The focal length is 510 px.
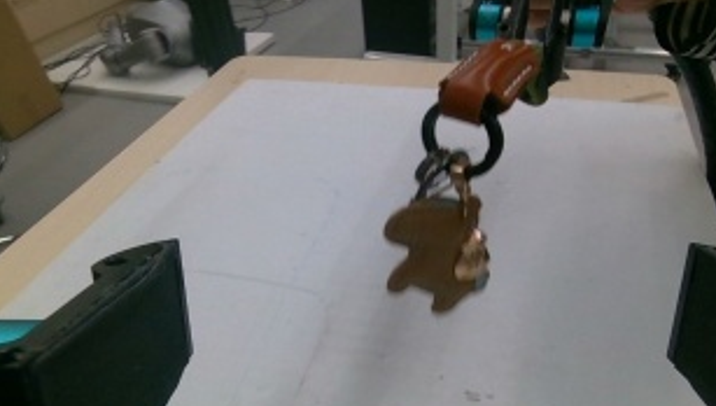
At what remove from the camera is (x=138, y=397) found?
7.2 centimetres

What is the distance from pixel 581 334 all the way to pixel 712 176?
20.5 centimetres

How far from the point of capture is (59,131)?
2.15 metres

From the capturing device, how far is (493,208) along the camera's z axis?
41.4 centimetres

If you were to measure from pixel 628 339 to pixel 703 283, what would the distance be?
9.97 inches

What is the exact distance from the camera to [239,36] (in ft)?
5.10

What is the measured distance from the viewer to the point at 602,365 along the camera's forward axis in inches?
11.37

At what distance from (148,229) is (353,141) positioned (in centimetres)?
21.2

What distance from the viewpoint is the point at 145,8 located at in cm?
238.9

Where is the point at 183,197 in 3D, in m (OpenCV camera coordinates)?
(-0.159, -0.005, 0.466)

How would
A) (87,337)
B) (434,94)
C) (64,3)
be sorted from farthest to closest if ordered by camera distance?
(64,3) → (434,94) → (87,337)

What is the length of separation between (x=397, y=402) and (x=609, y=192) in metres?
0.26

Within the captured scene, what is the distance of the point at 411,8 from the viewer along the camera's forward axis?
2.31 meters

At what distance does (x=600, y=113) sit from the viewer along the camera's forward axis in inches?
20.54

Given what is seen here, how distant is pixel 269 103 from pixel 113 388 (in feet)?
1.83

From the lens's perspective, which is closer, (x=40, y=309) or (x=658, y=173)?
(x=40, y=309)

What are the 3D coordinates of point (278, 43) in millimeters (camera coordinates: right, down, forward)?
(-427, -863, 2809)

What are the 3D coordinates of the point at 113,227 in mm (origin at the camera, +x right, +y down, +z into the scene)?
(-209, 22, 438)

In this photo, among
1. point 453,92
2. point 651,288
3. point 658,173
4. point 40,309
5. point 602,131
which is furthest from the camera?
point 602,131

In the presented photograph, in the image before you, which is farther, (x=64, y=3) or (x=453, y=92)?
(x=64, y=3)

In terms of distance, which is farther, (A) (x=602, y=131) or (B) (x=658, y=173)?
(A) (x=602, y=131)

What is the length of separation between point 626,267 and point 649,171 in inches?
5.13

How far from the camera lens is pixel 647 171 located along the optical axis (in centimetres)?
43.5
